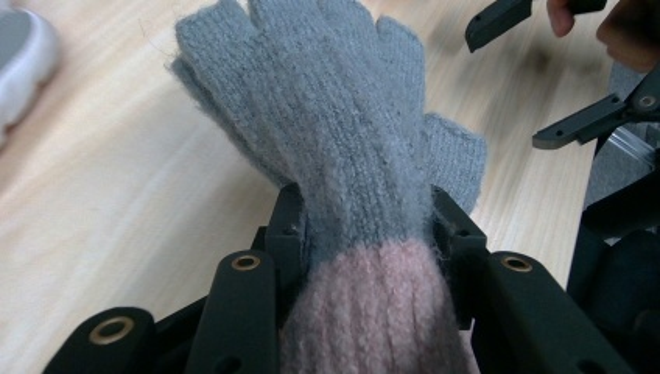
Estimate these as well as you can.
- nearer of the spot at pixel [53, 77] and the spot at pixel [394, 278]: The spot at pixel [394, 278].
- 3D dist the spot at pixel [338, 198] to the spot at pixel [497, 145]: 181 millimeters.
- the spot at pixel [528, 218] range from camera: 211 millimeters.
